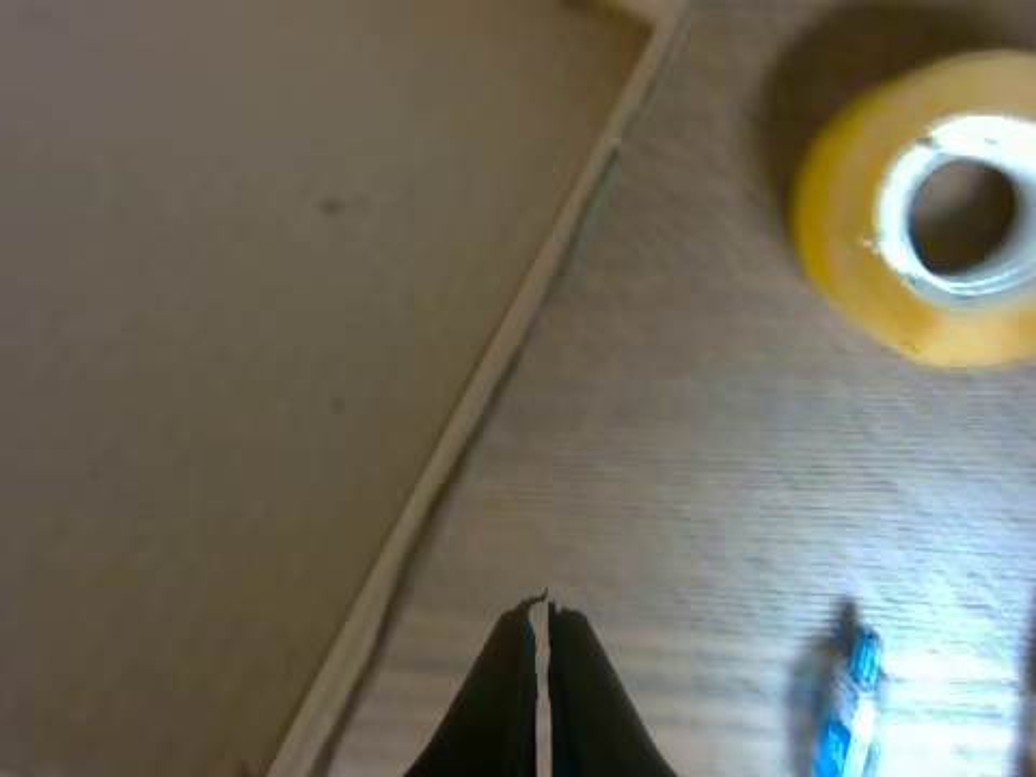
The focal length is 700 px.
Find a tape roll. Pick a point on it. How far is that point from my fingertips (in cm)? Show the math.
Where the fingertips would meet: at (544, 643), depth ~ 9.5 cm
Tape roll: at (1024, 115), depth ~ 11.9 cm
Forward = object depth - fingertip depth = 11.9 - 9.5 = 2.4 cm
Right of the fingertips ~ 8.2 cm
Down from the fingertips ~ -8.1 cm
Total distance = sqrt(forward**2 + right**2 + down**2) = sqrt(2.4**2 + 8.2**2 + (-8.1)**2) = 11.8 cm
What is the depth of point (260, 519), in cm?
16.9
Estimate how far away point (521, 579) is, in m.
0.169
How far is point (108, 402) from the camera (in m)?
0.163
